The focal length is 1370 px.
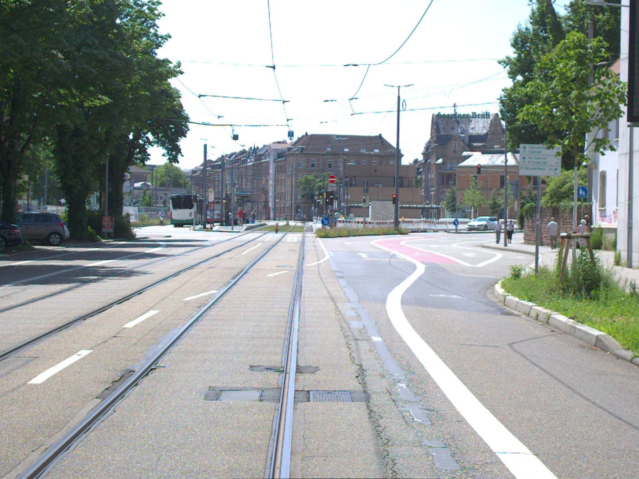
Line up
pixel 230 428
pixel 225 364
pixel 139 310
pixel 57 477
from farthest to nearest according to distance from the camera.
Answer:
1. pixel 139 310
2. pixel 225 364
3. pixel 230 428
4. pixel 57 477

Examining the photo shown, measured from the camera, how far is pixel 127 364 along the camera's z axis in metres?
14.1

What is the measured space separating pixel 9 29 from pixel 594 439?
3020 cm

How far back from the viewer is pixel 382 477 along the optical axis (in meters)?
8.17

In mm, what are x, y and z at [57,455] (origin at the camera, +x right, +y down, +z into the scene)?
(-1688, 1385, 8840)

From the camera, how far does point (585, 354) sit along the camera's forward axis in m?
16.5

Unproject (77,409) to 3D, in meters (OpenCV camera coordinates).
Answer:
(-1.91, 1.33, 10.80)

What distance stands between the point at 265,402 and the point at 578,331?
369 inches

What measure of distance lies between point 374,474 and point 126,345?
26.3ft

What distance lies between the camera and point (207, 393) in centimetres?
1193

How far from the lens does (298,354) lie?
15.5 meters

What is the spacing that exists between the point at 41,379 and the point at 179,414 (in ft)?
7.95

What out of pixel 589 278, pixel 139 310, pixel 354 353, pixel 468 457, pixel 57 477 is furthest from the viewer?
pixel 589 278

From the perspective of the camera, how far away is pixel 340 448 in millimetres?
9234

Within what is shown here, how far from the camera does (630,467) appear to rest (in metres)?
8.86

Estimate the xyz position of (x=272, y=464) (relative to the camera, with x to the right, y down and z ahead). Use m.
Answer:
(-0.30, 1.42, 8.66)

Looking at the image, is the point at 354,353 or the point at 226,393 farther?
the point at 354,353

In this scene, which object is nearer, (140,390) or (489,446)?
(489,446)

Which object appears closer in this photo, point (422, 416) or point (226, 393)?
point (422, 416)

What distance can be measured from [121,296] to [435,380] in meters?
12.3

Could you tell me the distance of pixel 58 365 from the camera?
13814 millimetres

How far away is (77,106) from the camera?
6471 cm

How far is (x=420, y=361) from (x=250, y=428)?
5.14 metres
